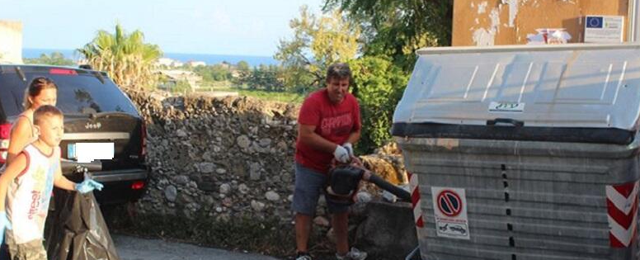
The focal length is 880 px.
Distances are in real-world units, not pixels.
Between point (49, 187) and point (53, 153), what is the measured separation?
0.22 m

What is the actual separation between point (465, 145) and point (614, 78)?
1016 millimetres

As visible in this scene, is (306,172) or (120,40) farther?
(120,40)

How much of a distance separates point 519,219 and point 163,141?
4828 mm

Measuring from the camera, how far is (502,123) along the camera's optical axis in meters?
5.63

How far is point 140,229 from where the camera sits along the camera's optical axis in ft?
30.1

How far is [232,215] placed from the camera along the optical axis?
350 inches

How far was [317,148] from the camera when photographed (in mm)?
7274

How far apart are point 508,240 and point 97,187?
271 cm

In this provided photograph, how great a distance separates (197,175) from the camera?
9.17 metres

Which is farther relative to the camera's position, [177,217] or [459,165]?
[177,217]

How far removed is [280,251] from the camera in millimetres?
8158

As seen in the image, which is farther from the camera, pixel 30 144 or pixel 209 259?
pixel 209 259

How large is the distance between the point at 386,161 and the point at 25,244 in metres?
4.15

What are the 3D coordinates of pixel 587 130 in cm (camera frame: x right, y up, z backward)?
(161, 0, -532)

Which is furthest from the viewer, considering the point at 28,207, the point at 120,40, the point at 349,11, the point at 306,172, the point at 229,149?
the point at 120,40

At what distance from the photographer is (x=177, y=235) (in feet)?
29.2

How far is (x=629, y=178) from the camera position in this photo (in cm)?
533

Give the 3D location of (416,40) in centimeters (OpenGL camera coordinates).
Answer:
(173, 161, -1587)

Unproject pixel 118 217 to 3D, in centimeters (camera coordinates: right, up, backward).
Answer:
(-216, -94, -936)

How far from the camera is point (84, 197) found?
5.74m

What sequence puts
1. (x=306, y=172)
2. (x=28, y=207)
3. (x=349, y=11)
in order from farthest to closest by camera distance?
1. (x=349, y=11)
2. (x=306, y=172)
3. (x=28, y=207)

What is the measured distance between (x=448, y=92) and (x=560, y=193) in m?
1.04
